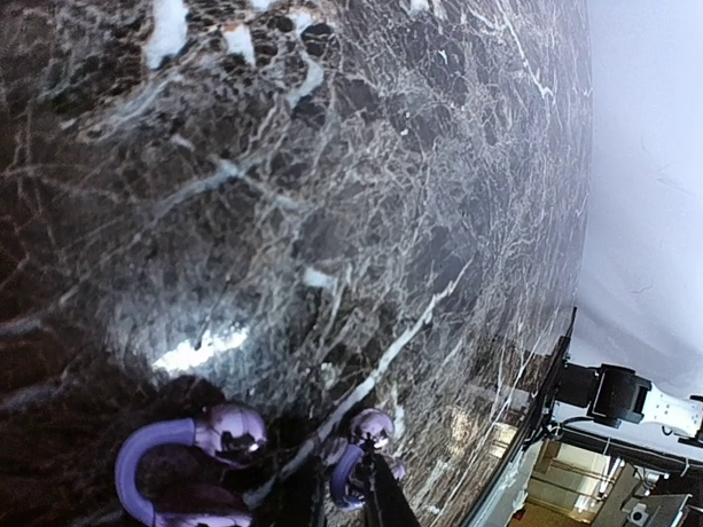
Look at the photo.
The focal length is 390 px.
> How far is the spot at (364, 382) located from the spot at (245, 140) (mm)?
71 millimetres
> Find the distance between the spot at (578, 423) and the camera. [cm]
72.2 centimetres
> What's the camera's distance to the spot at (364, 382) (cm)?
10.4 centimetres
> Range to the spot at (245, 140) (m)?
0.062 metres
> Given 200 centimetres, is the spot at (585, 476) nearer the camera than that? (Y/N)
N
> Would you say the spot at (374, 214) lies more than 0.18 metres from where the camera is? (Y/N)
N
